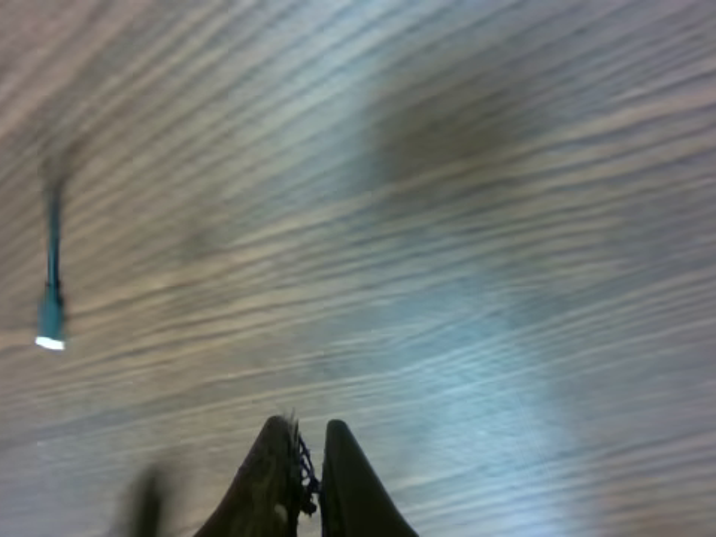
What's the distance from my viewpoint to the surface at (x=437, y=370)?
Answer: 24.9 cm
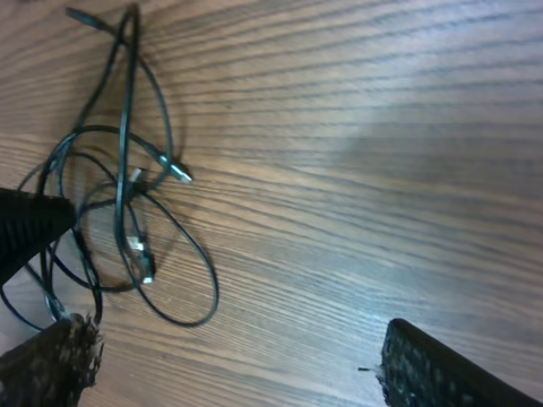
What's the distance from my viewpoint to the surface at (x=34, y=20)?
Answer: 29.5 cm
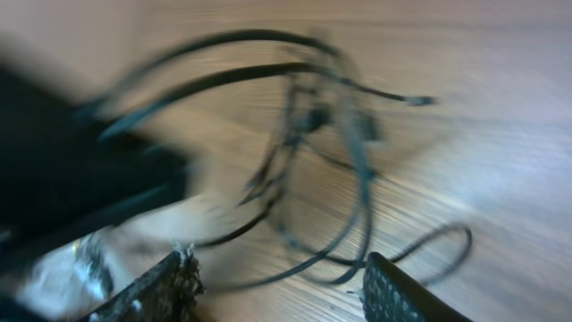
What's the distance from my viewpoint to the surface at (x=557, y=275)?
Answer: 28.3 cm
